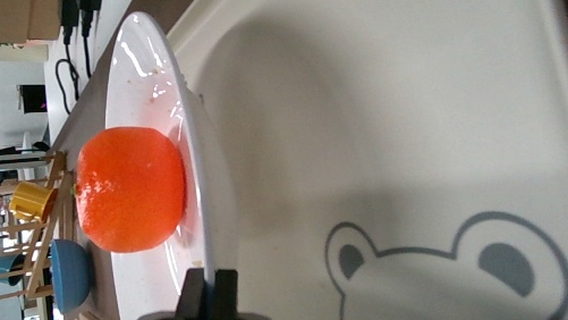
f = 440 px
The vertical direction in the picture that takes the white plate at column 147, row 94 to the orange at column 130, row 174 is down.
to get centred horizontally in the frame, the orange at column 130, row 174 needs to go right.
To sit at the horizontal centre of the frame, the white plate at column 147, row 94 should move right.
